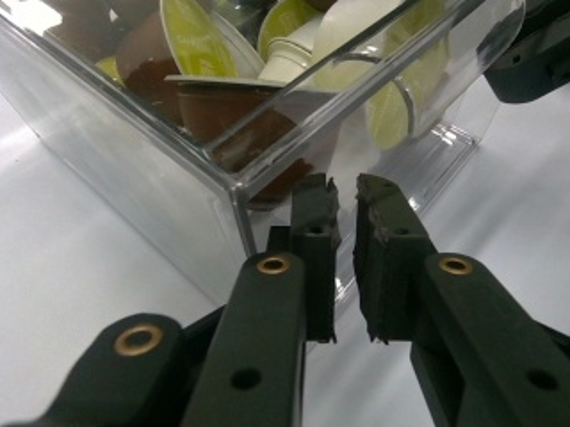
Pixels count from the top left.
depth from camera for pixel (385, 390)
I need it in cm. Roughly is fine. It's about 14cm away.
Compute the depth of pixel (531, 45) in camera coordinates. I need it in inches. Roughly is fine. It's 5in away.
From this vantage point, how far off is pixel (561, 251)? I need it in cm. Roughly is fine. Around 16cm.
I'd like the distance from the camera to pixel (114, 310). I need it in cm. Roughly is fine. Approximately 16cm.
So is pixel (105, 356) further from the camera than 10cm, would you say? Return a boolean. False
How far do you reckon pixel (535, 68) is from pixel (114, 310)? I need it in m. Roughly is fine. 0.18m or so.
